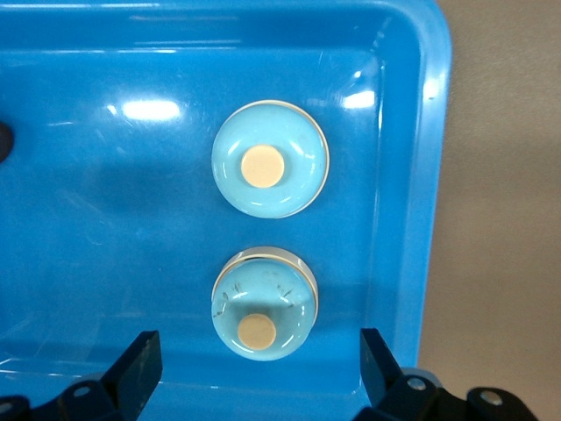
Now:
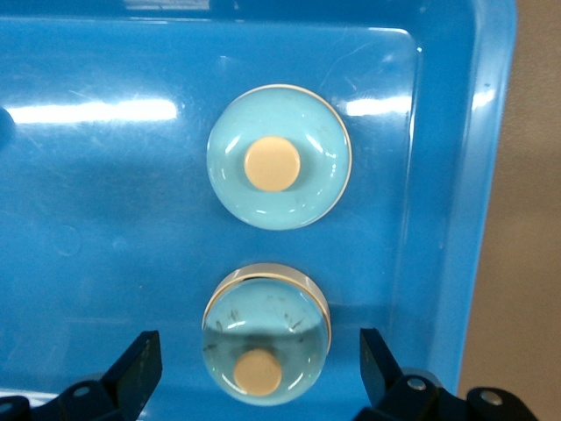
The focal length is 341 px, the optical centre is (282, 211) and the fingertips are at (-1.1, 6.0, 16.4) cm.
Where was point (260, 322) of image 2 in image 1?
[258, 292]
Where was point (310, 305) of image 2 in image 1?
[300, 279]
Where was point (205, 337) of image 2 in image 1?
[215, 305]
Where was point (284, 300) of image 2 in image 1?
[277, 274]
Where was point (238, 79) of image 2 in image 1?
[236, 95]
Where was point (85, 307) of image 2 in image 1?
[114, 288]
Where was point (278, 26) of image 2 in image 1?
[267, 52]
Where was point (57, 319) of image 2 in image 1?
[91, 299]
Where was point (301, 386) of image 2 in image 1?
[292, 344]
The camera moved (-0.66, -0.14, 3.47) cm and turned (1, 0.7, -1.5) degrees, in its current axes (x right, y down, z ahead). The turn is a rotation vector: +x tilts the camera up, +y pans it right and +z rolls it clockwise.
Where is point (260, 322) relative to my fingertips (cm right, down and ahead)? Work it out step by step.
In image 1: (258, 292)
Lens distortion: small
With the camera's turn undone = (258, 292) rotated by (-1, -0.7, 1.5) degrees = (251, 298)
Disparity in y = 298 - 322 = -24 px
Pixels from centre = 298 - 211 = 87 px
Depth = (focal length · move down - pixels from centre · move ahead) / disparity = (341 · (-0.14) - 87 · 3.47) / (-24) = (-47.74 - 301.89) / (-24) = -349.63 / (-24) = 14.6 cm
Right of the camera = (x - centre x) · depth / focal length = (260 - 282) · 14.6 / 341 = -0.9 cm
Down from the camera = (y - centre y) · depth / focal length = (322 - 211) · 14.6 / 341 = 4.8 cm
Offset = (right, down, depth) - fingertips = (-0.9, 4.8, 14.6) - (-1.1, 6.0, 16.4) = (0.2, -1.2, -1.8) cm
Would closing now pinch that exact spot? maybe
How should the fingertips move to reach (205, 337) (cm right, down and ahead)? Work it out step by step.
In image 1: (215, 305)
Lens distortion: small
With the camera's turn undone = (215, 305) rotated by (-1, -0.7, 1.5) degrees = (208, 310)
Disparity in y = 310 - 337 = -27 px
Pixels from centre = 310 - 211 = 99 px
Depth = (focal length · move down - pixels from centre · move ahead) / disparity = (341 · (-0.14) - 99 · 3.47) / (-27) = (-47.74 - 343.53) / (-27) = -391.27 / (-27) = 14.5 cm
Right of the camera = (x - centre x) · depth / focal length = (205 - 282) · 14.5 / 341 = -3.3 cm
Down from the camera = (y - centre y) · depth / focal length = (337 - 211) · 14.5 / 341 = 5.4 cm
Offset = (right, down, depth) - fingertips = (-3.3, 5.4, 14.5) - (-1.1, 6.0, 16.4) = (-2.2, -0.6, -1.9) cm
Would closing now pinch that exact spot? maybe
